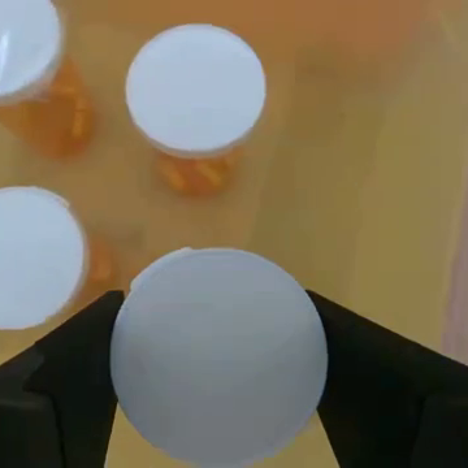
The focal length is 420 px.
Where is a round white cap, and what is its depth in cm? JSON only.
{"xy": [16, 245], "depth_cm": 12.5}
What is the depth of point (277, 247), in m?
0.19
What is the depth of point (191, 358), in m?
0.08
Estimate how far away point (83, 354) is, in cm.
7.2
